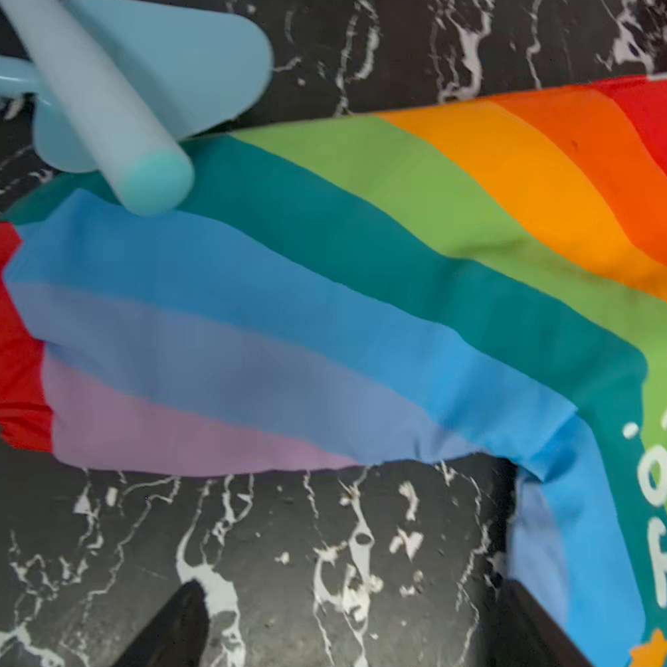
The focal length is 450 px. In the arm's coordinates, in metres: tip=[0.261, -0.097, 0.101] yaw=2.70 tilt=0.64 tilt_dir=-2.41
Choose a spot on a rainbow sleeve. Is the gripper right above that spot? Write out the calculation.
Rainbow sleeve: at (282, 321)
Going straight down, the gripper lands at: (295, 510)
Offset right in the picture ≈ -0.008 m
Offset up in the picture ≈ 0.069 m
Picture right, in the arm's axes = (cos(yaw), sin(yaw)) = (cos(2.70), sin(2.70)) = (-0.904, 0.427)
Picture up, in the arm's axes = (-sin(yaw), cos(yaw)) = (-0.427, -0.904)
Move = offset right × picture right + offset up × picture up = -0.008 × (-0.904, 0.427) + 0.069 × (-0.427, -0.904) = (-0.022, -0.066) m
Target = tip + move = (0.261, -0.097) + (-0.022, -0.066) = (0.239, -0.163) m
Length of the move = √((-0.022)² + (-0.066)²) = 0.070 m
Lined up (within 0.02 m)? 0.070 ≥ 0.02, so no
